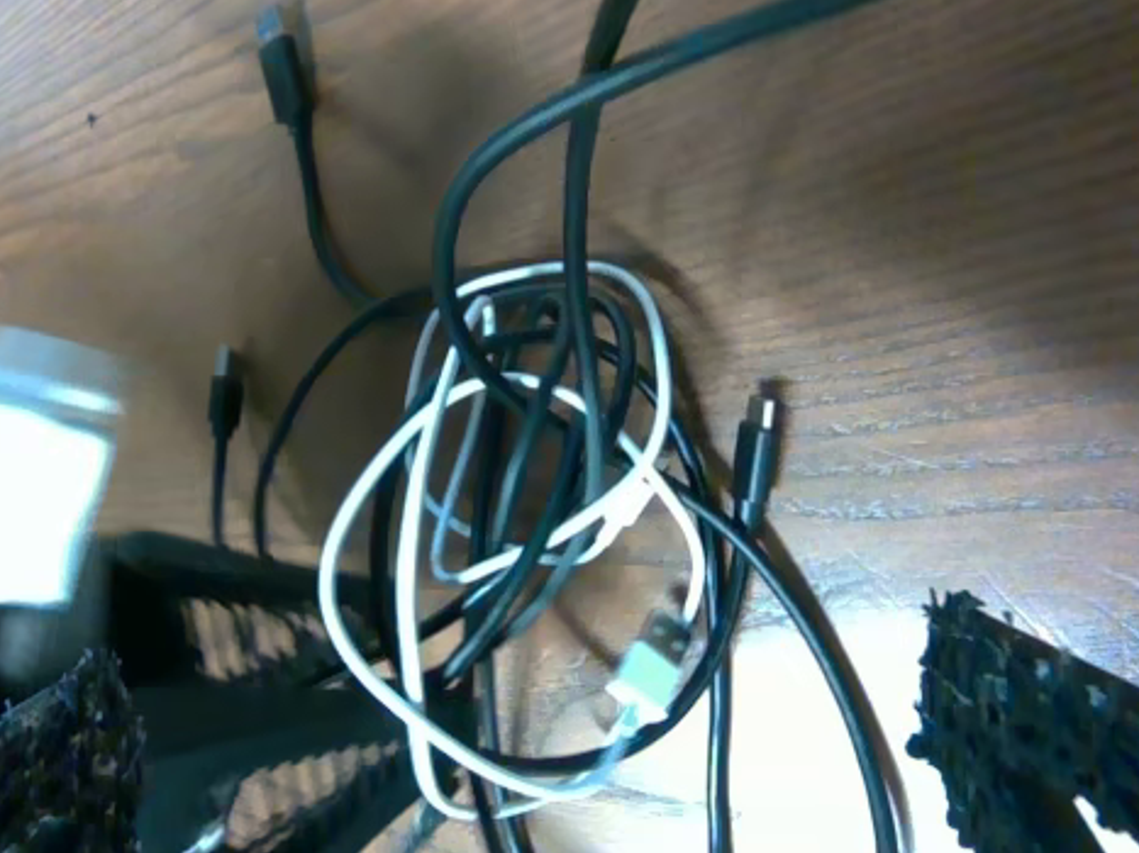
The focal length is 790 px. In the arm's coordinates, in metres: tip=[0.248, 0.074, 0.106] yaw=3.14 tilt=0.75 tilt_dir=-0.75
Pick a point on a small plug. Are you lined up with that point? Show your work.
Small plug: at (289, 86)
Going straight down, the gripper lands at: (770, 588)
Offset right in the picture ≈ -0.161 m
Offset up in the picture ≈ 0.163 m
Picture right, in the arm's axes = (cos(yaw), sin(yaw)) = (cos(3.14), sin(3.14)) = (-1.000, 0.002)
Picture up, in the arm's axes = (-sin(yaw), cos(yaw)) = (-0.002, -1.000)
Move = offset right · picture right + offset up · picture up = -0.161 · (-1.000, 0.002) + 0.163 · (-0.002, -1.000) = (0.161, -0.163) m
New position = tip + move = (0.248, 0.074) + (0.161, -0.163) = (0.409, -0.089) m
Length of the move = √(0.161² + (-0.163)²) = 0.229 m
Lined up (within 0.02 m)? 0.229 ≥ 0.02, so no
